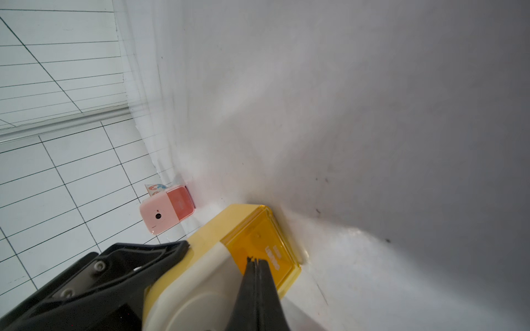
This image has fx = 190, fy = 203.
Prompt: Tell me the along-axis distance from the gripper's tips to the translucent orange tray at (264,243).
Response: 1.8cm

